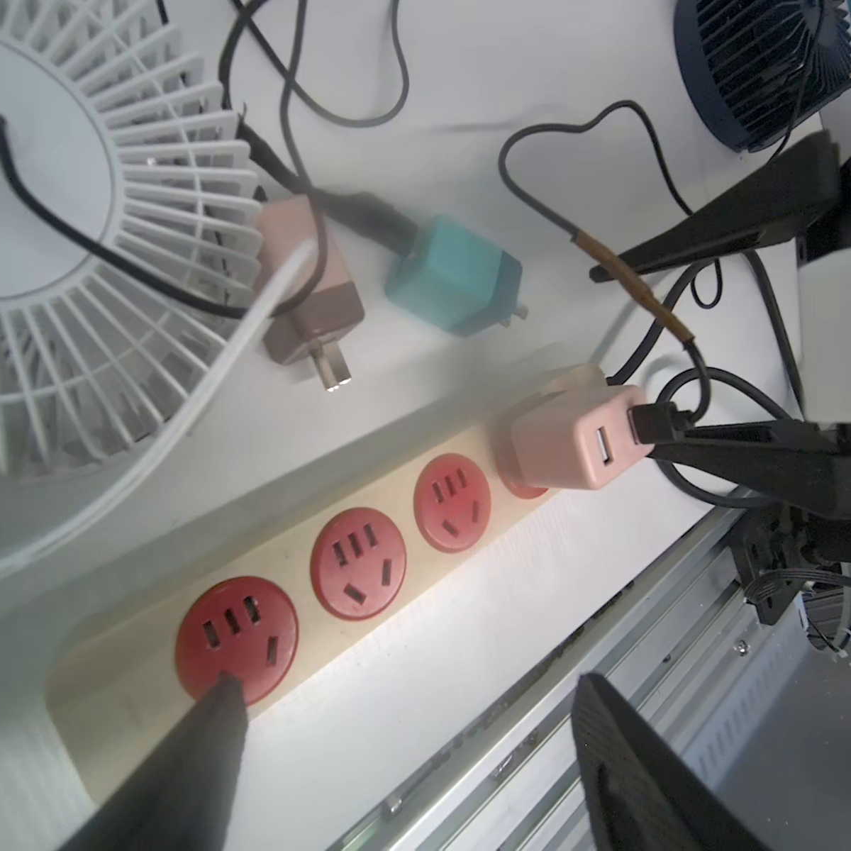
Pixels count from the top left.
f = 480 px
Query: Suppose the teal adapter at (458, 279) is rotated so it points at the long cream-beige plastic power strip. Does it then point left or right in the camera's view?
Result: Left.
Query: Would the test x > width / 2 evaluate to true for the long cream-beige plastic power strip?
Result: No.
